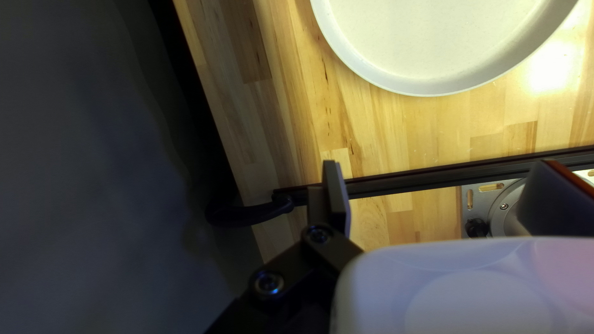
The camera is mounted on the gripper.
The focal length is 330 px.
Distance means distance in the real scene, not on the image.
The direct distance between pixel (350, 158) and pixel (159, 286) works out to 28.6 centimeters.
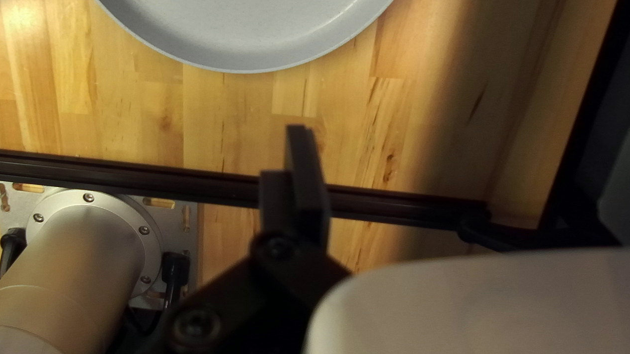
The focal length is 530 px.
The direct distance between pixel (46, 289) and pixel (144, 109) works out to 15.5 centimeters.
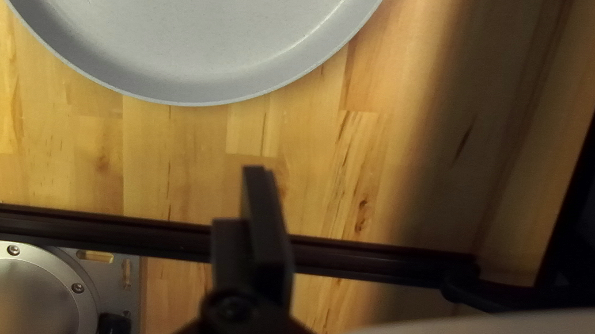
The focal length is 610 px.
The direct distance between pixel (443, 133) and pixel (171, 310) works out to 23.7 centimeters.
